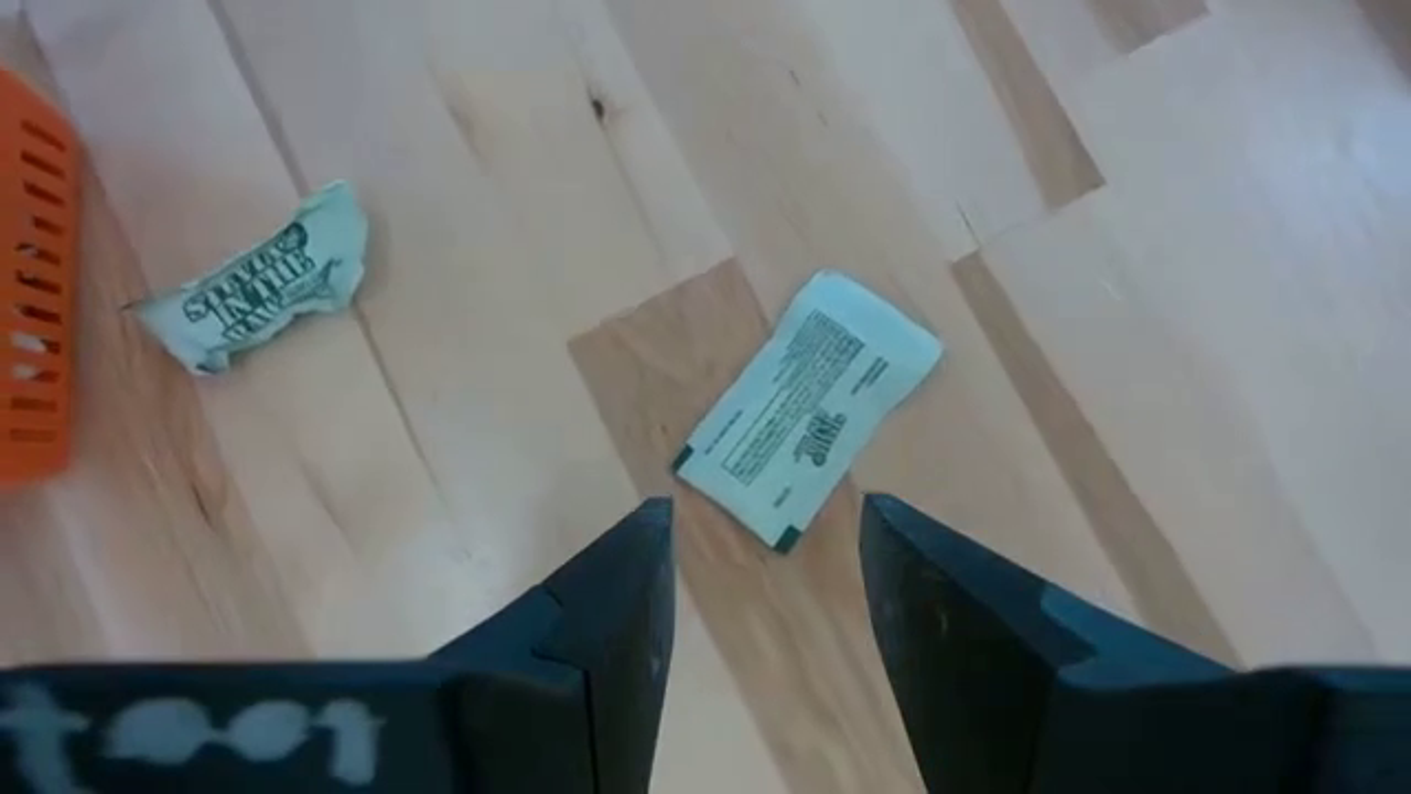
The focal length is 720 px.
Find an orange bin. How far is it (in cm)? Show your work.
Pixel: (47, 298)
Edge pixels: (39, 95), (39, 477)
Size in pixels = 477 - 95 = 382 px
Real size ≈ 9.1 cm
Depth = focal length × real size / size in pixels = 720 × 9.1 / 382 = 17.2 cm
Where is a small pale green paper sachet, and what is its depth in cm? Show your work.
Pixel: (296, 276)
Edge pixels: (170, 350), (366, 227)
Size in pixels = √((366 - 170)² + (350 - 227)²) = 231 px
Real size ≈ 5.5 cm
Depth = focal length × real size / size in pixels = 720 × 5.5 / 231 = 17.1 cm
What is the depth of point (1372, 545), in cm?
16.3
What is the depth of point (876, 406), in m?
0.168
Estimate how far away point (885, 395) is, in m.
0.168
